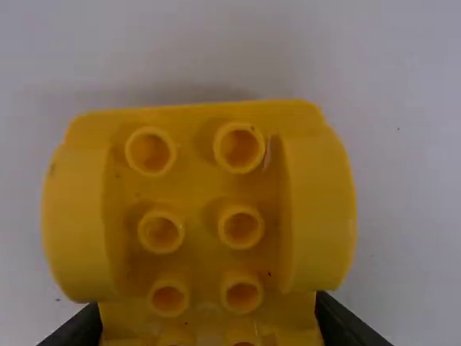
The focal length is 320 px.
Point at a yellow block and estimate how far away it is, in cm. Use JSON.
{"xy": [198, 185], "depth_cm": 6.3}
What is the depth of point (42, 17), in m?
0.077
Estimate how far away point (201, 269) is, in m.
0.068
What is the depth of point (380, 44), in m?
0.072
